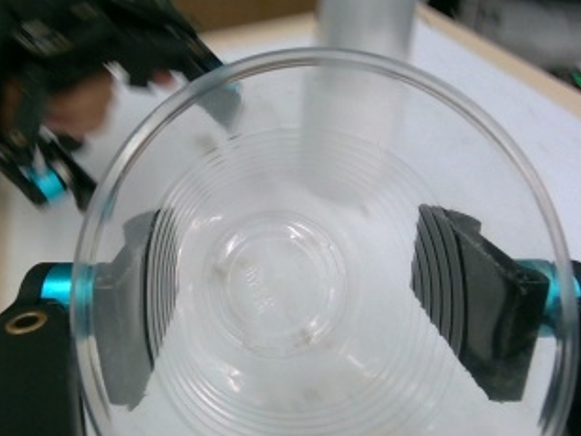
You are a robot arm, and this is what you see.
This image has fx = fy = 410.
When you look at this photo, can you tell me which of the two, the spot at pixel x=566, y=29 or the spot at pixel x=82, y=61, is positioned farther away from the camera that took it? spot at pixel x=566, y=29
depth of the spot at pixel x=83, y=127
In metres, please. 0.242
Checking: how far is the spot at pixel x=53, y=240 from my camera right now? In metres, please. 0.296
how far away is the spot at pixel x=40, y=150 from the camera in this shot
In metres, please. 0.181
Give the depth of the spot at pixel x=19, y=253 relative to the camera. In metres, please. 0.286
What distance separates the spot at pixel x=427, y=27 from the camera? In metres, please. 0.552
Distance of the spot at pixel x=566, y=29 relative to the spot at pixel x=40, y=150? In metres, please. 2.490
